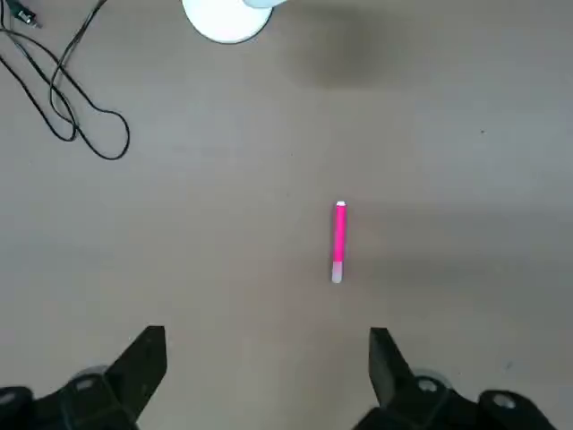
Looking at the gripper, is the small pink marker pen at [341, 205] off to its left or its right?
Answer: right
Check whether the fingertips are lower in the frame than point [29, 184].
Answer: yes
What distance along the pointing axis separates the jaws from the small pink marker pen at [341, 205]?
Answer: approx. 39.8 centimeters
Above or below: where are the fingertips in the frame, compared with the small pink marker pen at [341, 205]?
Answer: below
